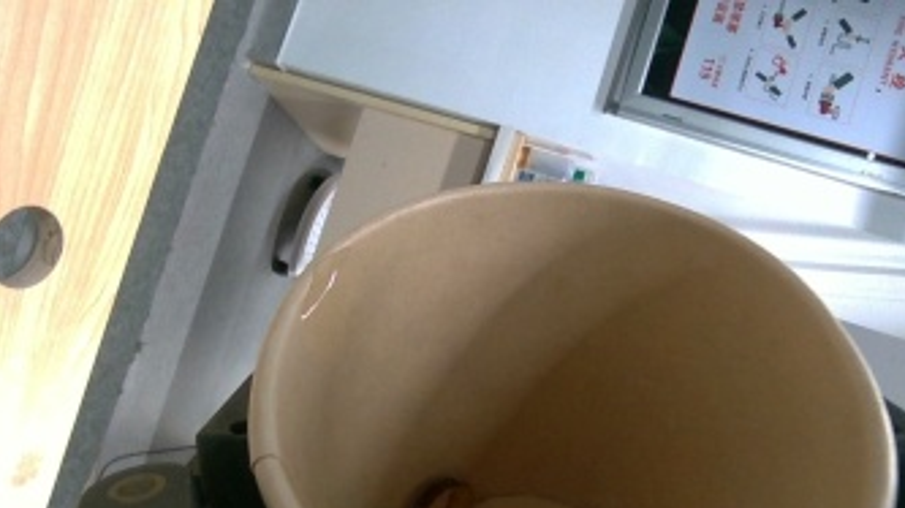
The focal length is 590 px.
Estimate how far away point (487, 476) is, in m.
0.150
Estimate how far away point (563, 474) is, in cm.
14.8
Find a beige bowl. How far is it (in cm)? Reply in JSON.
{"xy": [547, 346], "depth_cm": 12.5}
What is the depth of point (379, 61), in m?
1.483
